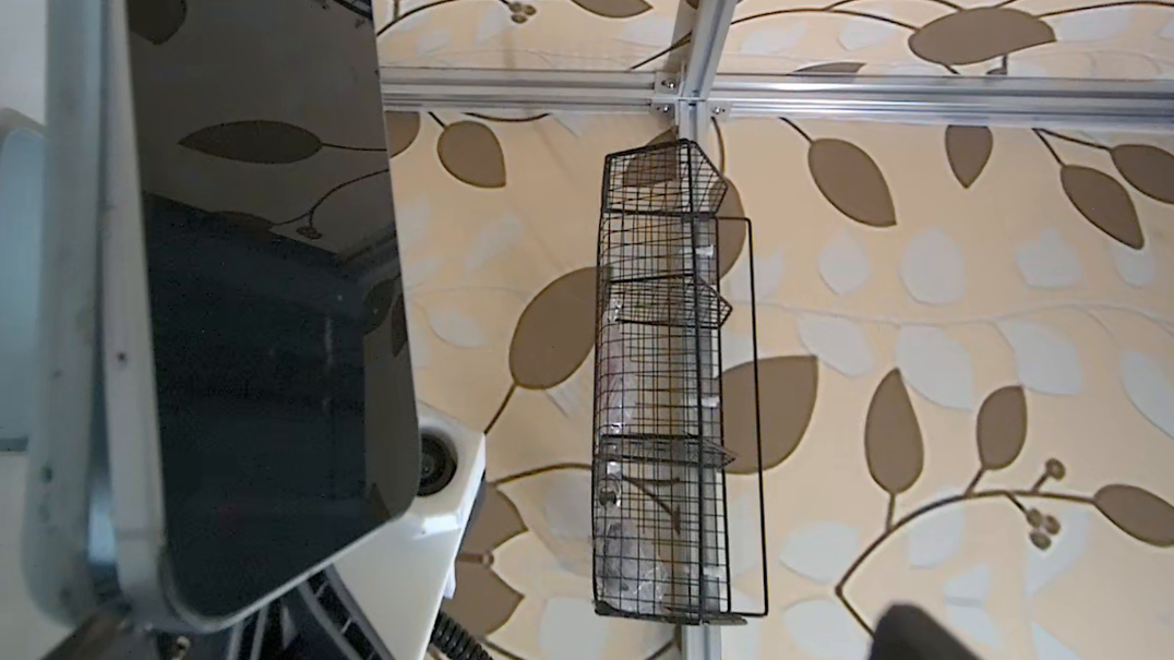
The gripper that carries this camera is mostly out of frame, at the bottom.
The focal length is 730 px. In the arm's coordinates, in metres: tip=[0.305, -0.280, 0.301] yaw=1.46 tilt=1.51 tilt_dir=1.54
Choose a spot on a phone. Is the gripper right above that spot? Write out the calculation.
Phone: pixel (228, 443)
Spot straight below the gripper: (210, 641)
Error right in the picture ≈ 0.016 m
Error up in the picture ≈ 0.018 m
Picture right, in the arm's axes = (cos(yaw), sin(yaw)) = (cos(1.46), sin(1.46)) = (0.111, 0.994)
Picture up, in the arm's axes = (-sin(yaw), cos(yaw)) = (-0.994, 0.111)
Move = error right × picture right + error up × picture up = 0.016 × (0.111, 0.994) + 0.018 × (-0.994, 0.111) = (-0.016, 0.018) m
Goal = tip + move = (0.305, -0.280) + (-0.016, 0.018) = (0.289, -0.262) m
Distance to move = √((-0.016)² + 0.018²) = 0.024 m
Lined up (within 0.02 m)? 0.024 ≥ 0.02, so no
